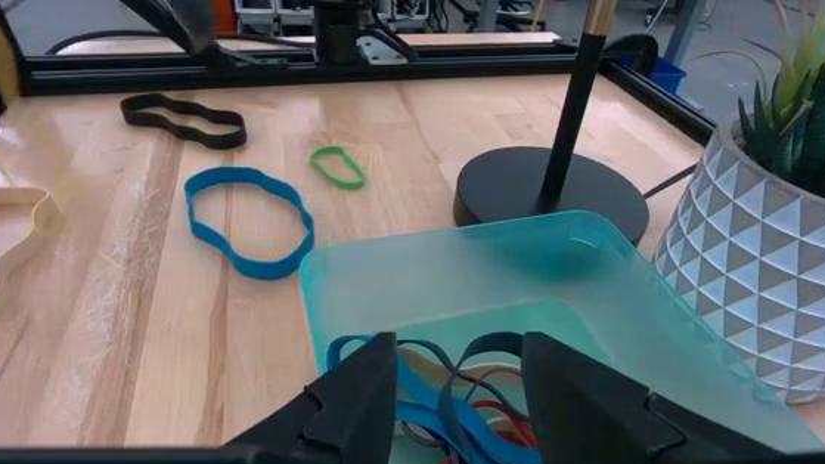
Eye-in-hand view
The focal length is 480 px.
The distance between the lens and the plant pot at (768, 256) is 23.0 cm.
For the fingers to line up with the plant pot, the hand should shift 16.0 cm right.
